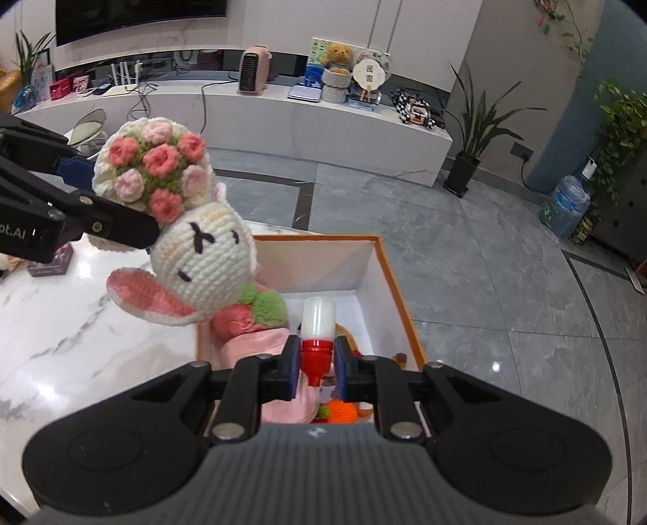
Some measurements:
Q: Point to the marble table, then give the depth in meters.
A: 77,318, 0.339 m
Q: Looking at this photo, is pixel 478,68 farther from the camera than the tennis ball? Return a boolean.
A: Not in view
Q: Less than 0.088 m between the lens and the crocheted bunny doll? Return a boolean.
A: False
Q: How far is pixel 540,90 beyond pixel 146,468 as seen from the camera?
A: About 1.110 m
